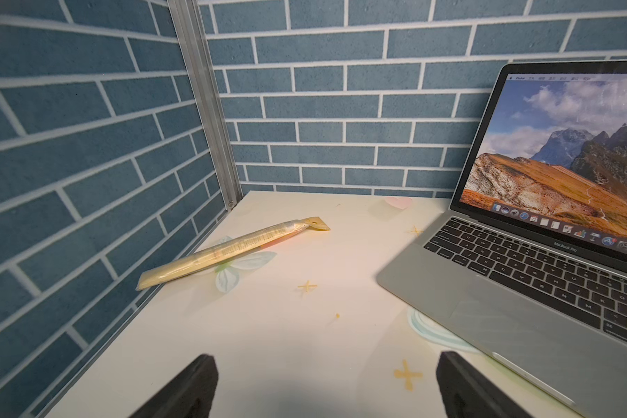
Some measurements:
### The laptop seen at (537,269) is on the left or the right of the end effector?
right

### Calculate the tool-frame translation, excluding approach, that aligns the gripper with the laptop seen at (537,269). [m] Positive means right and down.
[0.264, 0.091]

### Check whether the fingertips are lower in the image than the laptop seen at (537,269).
yes

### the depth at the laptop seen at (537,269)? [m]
0.292

